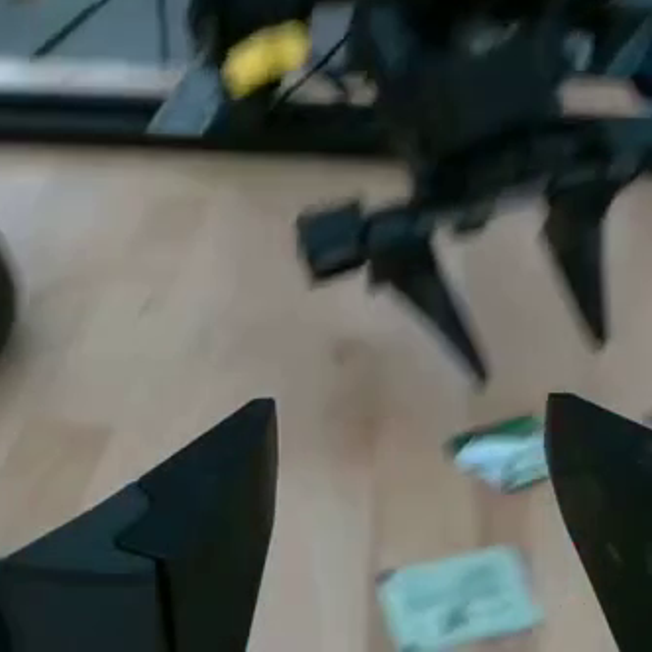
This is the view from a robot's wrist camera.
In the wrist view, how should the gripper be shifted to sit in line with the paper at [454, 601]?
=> Right 1.3 inches and down 6.1 inches
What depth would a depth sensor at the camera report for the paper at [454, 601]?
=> 10.5 inches
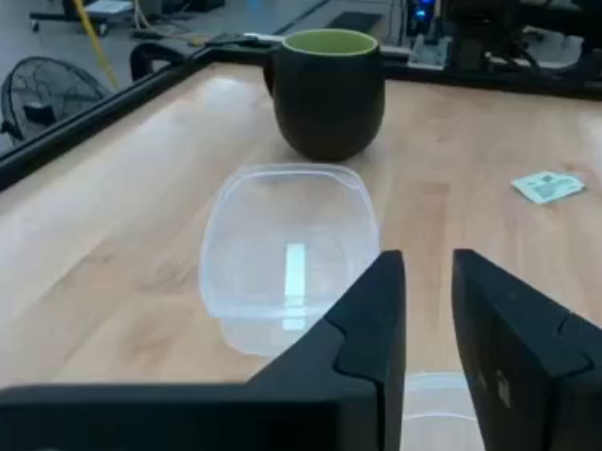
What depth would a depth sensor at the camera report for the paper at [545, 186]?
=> 18.4 inches
